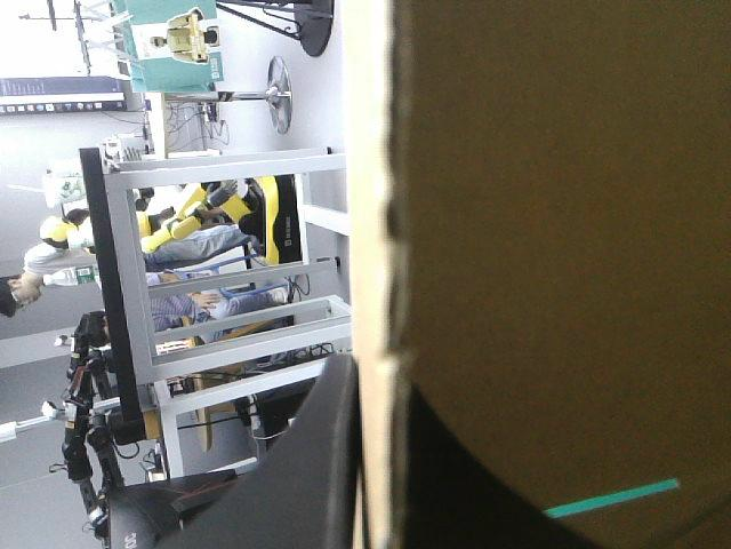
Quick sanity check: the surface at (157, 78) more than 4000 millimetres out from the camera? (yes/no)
No
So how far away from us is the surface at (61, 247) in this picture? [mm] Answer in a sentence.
In this image, the depth of the surface at (61, 247) is roughly 2648 millimetres.
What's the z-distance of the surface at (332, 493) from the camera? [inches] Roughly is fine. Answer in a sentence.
The surface at (332, 493) has a depth from the camera of 3 inches.
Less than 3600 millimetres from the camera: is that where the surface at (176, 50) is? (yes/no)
Yes
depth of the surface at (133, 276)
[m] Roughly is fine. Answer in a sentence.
The estimated depth of the surface at (133, 276) from the camera is 1.57 metres.
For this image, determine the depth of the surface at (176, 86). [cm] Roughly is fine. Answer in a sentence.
Looking through the camera, the surface at (176, 86) is about 223 centimetres away.
